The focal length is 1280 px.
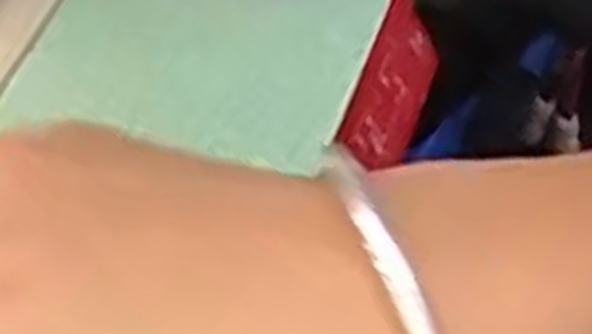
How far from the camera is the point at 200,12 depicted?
454mm

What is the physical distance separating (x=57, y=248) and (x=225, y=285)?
0.025m

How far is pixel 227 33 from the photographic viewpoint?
0.448 m

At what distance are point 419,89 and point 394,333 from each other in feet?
0.948

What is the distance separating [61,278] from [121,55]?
27.8cm

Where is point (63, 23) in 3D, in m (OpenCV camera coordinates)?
(-0.083, -0.051, 0.455)

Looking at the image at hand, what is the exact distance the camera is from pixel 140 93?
43.3 cm

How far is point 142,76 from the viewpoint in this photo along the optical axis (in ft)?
1.438

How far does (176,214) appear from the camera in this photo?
18.9 cm

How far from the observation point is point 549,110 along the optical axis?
630mm

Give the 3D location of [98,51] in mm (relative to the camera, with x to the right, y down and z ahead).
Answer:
(-69, -40, 446)

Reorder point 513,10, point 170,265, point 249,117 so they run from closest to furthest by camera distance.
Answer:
point 170,265
point 249,117
point 513,10

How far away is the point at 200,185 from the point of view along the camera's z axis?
0.196 metres

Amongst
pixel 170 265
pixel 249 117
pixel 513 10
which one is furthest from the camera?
pixel 513 10

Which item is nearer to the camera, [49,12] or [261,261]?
[261,261]

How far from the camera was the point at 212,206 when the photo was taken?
0.192 m

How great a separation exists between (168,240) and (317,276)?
0.022 m

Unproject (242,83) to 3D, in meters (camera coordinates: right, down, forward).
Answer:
(-0.018, -0.028, 0.433)

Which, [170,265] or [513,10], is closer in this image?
[170,265]

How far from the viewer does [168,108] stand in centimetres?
42.9

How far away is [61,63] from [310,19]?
88 mm

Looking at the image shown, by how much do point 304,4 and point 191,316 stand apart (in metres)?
0.288

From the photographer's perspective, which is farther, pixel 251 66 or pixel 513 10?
pixel 513 10
